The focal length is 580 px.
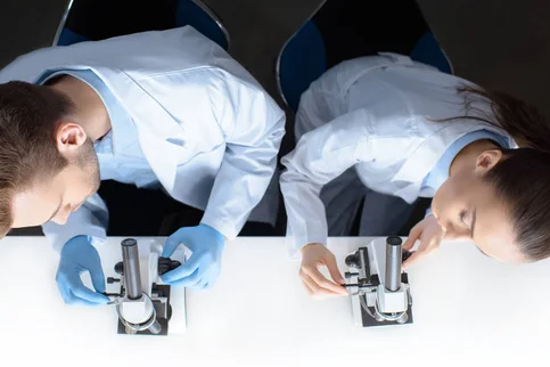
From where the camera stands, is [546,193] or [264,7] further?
[264,7]

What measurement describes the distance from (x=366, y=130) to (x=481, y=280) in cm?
34

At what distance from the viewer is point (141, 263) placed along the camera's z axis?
3.28 ft

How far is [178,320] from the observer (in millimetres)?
977

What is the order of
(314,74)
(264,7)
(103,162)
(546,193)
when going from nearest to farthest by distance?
(546,193)
(103,162)
(314,74)
(264,7)

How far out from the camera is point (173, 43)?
1.04m

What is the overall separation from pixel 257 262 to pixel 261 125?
0.26m

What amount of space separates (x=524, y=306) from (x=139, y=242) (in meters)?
0.69

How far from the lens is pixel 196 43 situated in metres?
1.07

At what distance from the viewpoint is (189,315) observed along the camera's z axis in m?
0.99

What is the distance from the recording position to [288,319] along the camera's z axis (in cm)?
100

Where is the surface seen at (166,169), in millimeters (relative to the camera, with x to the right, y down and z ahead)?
(-195, -26, 1037)

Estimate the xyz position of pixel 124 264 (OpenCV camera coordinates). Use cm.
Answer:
(-21, 11, 81)

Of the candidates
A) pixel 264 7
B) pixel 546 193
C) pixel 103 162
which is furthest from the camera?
pixel 264 7

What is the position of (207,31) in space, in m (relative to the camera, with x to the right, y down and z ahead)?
(-0.14, -0.33, 1.24)

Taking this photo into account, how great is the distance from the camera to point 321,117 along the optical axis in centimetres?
133

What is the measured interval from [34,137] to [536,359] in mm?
878

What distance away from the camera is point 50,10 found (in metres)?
1.78

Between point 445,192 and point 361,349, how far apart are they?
304 mm

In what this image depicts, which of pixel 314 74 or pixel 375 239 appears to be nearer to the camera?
pixel 375 239

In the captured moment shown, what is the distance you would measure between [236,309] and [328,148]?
34cm

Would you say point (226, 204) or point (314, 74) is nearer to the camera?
point (226, 204)

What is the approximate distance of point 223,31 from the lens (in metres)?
1.26
